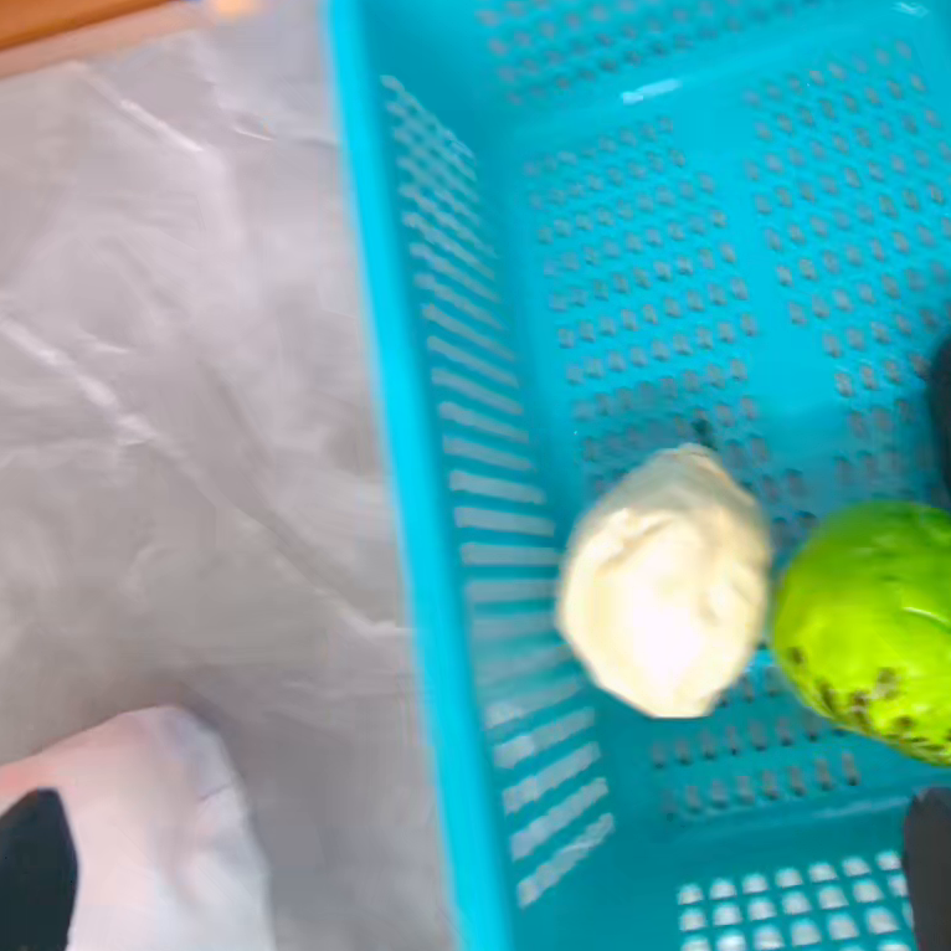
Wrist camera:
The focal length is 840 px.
100 millimetres of clearance, enough for the cream-white fruit located at <667, 561>? Format: JSON
Answer: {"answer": true}
the depth at the cream-white fruit located at <667, 561> in mm? Format: JSON
Answer: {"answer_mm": 258}
the basket located at <849, 55> vs the bright green fruit located at <899, 654>, which is further away
Format: JSON
Answer: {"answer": "basket"}
